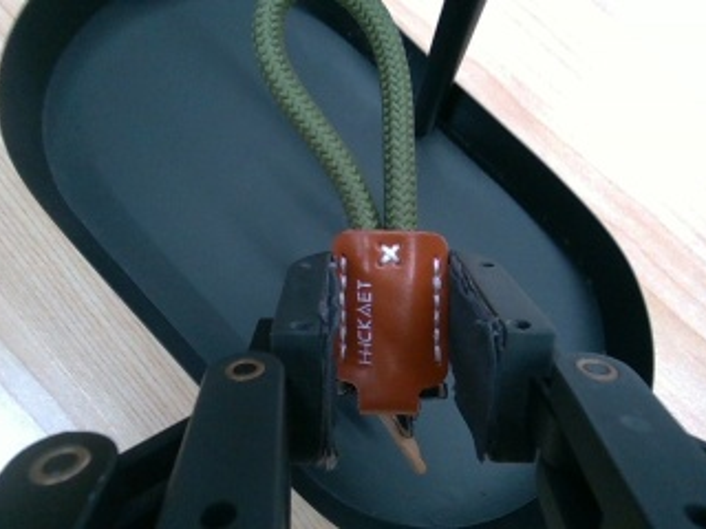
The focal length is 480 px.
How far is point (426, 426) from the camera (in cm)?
19.7
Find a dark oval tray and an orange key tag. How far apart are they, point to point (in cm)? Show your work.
Dark oval tray: pixel (177, 181), depth ≈ 21.6 cm
Orange key tag: pixel (391, 263), depth ≈ 10.0 cm
Gap across the image ≈ 9.4 cm
Depth gap = 21.6 − 10.0 = 11.6 cm
Distance = √(gap across the image² + depth gap²) = √(9.4² + 11.6²) = 14.9 cm
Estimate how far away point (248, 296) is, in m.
0.207
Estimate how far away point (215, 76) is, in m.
0.226
